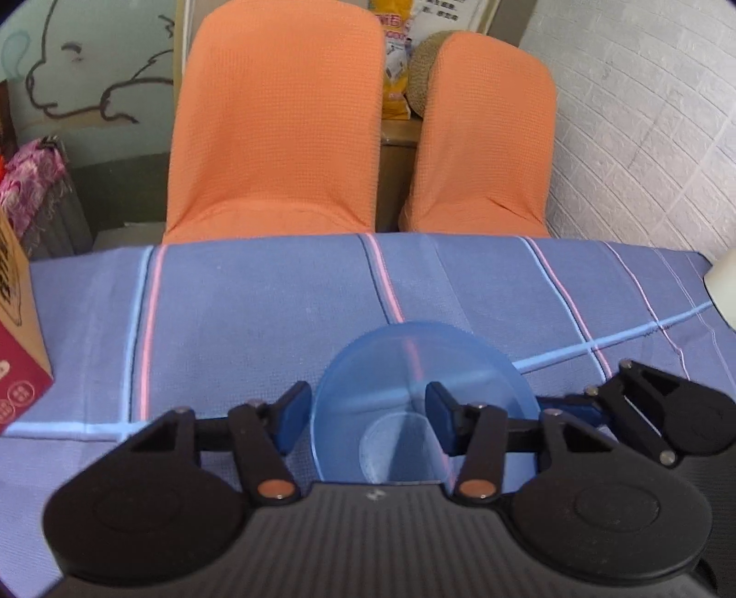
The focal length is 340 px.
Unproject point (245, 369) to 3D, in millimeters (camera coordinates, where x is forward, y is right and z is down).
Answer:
(160, -67, 32)

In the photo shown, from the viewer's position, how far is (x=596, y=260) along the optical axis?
0.306 meters

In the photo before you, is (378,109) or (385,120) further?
(385,120)

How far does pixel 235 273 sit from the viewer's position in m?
0.193

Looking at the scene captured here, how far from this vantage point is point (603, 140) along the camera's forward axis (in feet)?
2.197

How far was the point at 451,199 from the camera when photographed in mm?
703

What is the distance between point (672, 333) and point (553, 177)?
746 mm

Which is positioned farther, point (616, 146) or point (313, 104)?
point (616, 146)

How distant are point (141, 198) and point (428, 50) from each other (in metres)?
1.096

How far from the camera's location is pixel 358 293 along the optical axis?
0.676 ft

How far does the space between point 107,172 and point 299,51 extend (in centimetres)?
94.6

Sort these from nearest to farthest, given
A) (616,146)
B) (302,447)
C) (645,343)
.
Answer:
(302,447), (645,343), (616,146)

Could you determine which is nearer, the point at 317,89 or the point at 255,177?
the point at 317,89

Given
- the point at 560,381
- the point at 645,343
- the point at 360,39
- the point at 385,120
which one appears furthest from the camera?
the point at 385,120

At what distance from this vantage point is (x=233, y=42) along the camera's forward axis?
38.7cm

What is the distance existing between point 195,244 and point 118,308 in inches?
2.62

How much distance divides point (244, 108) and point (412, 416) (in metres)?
0.534

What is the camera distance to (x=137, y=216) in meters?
1.050

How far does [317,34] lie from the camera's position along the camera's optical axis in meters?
0.415

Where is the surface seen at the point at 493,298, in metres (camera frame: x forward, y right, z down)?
(0.231, 0.080, -0.005)

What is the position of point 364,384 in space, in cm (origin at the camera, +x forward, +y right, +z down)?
(14.0, -0.7, 3.2)

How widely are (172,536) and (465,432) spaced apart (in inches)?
3.26

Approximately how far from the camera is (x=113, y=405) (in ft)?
0.416
